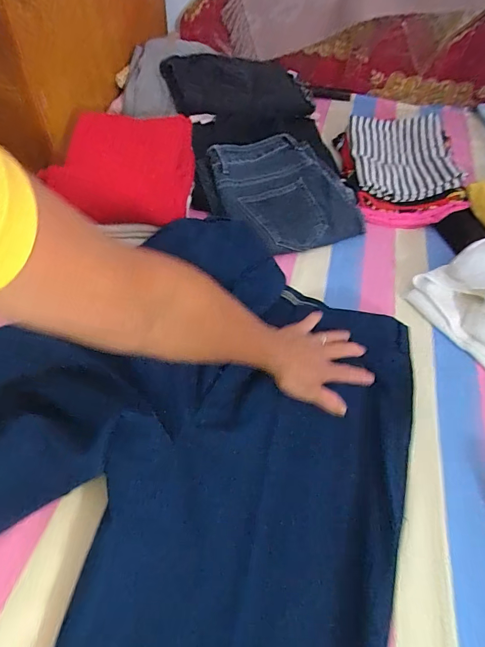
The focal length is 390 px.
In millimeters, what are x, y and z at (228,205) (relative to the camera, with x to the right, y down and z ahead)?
(-24, -200, 657)

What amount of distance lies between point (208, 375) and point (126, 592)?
0.737 feet

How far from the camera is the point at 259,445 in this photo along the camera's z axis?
44.4 centimetres

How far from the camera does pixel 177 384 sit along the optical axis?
0.445 m

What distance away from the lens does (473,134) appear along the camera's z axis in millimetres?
872

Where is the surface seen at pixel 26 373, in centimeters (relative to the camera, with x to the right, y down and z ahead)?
(-24.9, 5.8, 44.6)

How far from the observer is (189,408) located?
44.0 centimetres

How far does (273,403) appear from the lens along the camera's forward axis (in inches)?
18.51

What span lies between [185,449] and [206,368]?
0.097 meters

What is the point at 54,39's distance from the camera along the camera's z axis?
28.68 inches

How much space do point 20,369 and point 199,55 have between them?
71.6 cm

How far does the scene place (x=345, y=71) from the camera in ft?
3.090

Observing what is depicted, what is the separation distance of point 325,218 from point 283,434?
1.282 feet

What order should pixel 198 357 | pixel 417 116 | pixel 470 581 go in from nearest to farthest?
pixel 198 357 → pixel 470 581 → pixel 417 116

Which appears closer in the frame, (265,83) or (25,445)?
(25,445)

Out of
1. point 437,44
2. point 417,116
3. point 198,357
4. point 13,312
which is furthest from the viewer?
point 437,44

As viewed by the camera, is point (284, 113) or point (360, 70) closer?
point (284, 113)

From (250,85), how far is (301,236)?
41.0 centimetres

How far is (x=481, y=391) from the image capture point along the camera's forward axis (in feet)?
1.598

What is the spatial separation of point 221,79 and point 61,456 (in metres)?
0.789

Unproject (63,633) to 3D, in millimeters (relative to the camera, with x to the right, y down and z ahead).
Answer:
(-154, 267, 334)

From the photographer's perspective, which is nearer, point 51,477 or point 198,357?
point 198,357

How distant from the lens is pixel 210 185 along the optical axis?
26.07 inches
